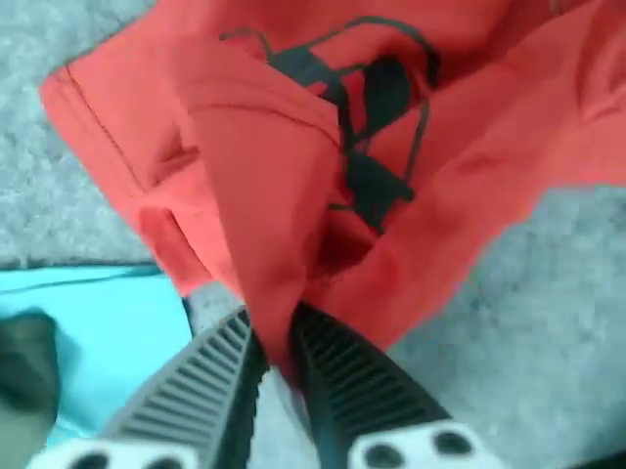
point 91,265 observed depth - 21.7 centimeters.
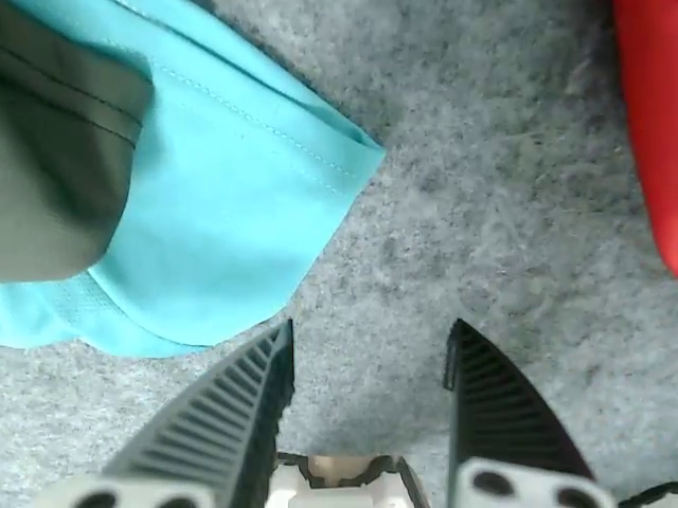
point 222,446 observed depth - 8.3 centimeters.
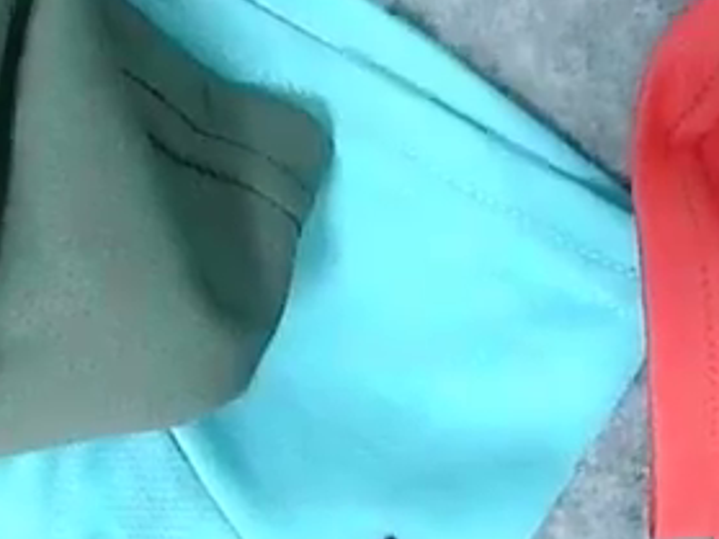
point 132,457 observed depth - 21.1 centimeters.
